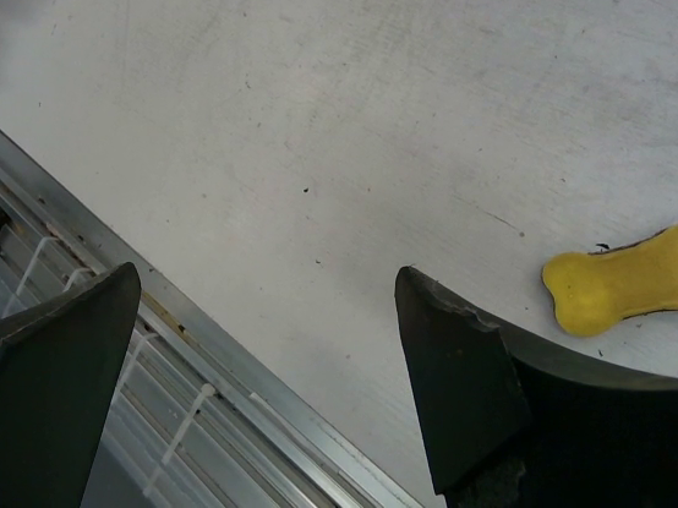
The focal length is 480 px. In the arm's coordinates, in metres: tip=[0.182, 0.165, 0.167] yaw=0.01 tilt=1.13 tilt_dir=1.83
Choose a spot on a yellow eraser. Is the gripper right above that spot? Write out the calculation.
Yellow eraser: pixel (611, 287)
Spot straight below the gripper: (395, 291)
Offset right in the picture ≈ 0.107 m
Offset up in the picture ≈ 0.000 m
Picture right, in the arm's axes = (cos(yaw), sin(yaw)) = (cos(0.01), sin(0.01)) = (1.000, 0.010)
Picture up, in the arm's axes = (-sin(yaw), cos(yaw)) = (-0.010, 1.000)
Move = offset right × picture right + offset up × picture up = 0.107 × (1.000, 0.010) + 0.000 × (-0.010, 1.000) = (0.107, 0.001) m
New position = tip + move = (0.182, 0.165) + (0.107, 0.001) = (0.289, 0.166) m
Length of the move = √(0.107² + 0.001²) = 0.107 m
Lined up (within 0.02 m)? 0.107 ≥ 0.02, so no
